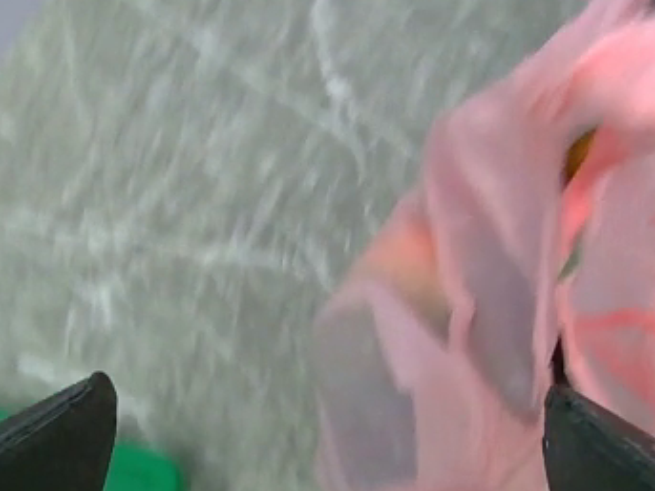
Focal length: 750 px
Is the spot at pixel (58, 111) farther from the camera than the spot at pixel (636, 90)? Answer: Yes.
Find the depth of the spot at pixel (29, 218). Answer: Approx. 550 millimetres.
Please compute the straight-line distance between the spot at pixel (638, 104) and the spot at pixel (147, 197). Answer: Approx. 410 millimetres.
Compute the depth of the spot at pixel (516, 4) in camera coordinates. Answer: Approx. 560 millimetres.
How far apart, point to point, are the spot at pixel (29, 218) and the spot at pixel (516, 4)? Answer: Approx. 387 millimetres.
Of the spot at pixel (147, 197) and the spot at pixel (571, 476), which has the smaller depth? Answer: The spot at pixel (571, 476).
What's the z-distance of the spot at pixel (638, 104) from the camera? Answer: Approx. 185 millimetres.
